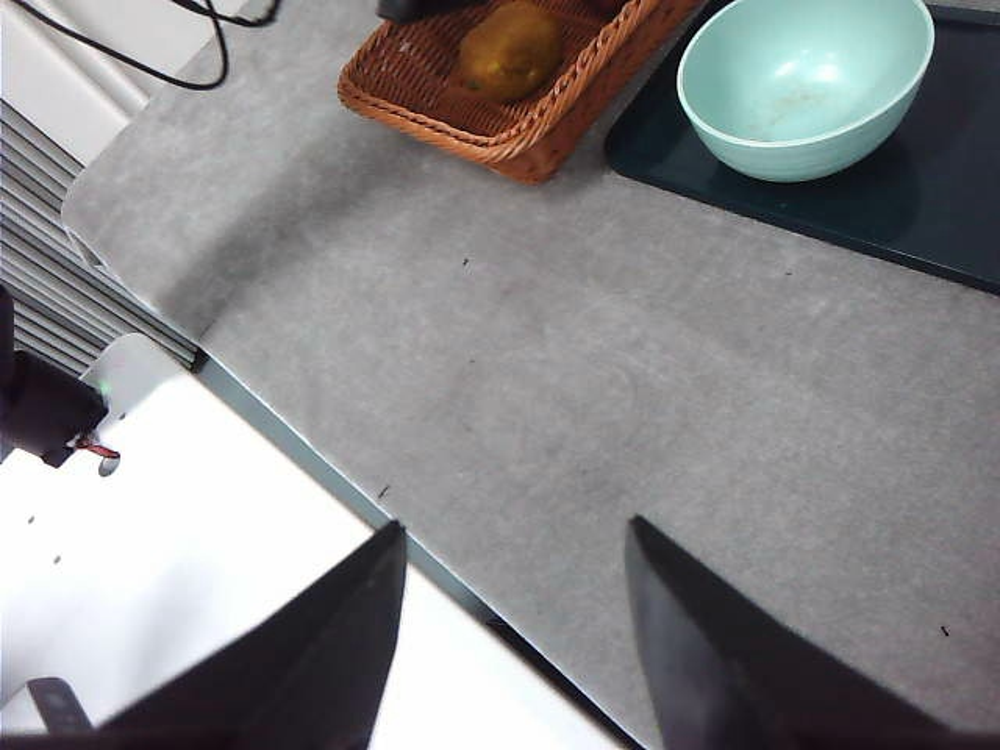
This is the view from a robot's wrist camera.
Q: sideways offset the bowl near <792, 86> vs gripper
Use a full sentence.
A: The horizontal offset in the image from the tool tip to the bowl near <792, 86> is 0.161 m right.
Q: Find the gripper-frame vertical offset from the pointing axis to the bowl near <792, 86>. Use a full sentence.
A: For the arm to point straight at the bowl near <792, 86>, its up/down shift in the gripper's own frame is 0.078 m up.
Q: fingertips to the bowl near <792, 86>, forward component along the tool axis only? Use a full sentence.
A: Moving straight along its axis, the tool tip reaches the level of the bowl near <792, 86> after 0.335 m.
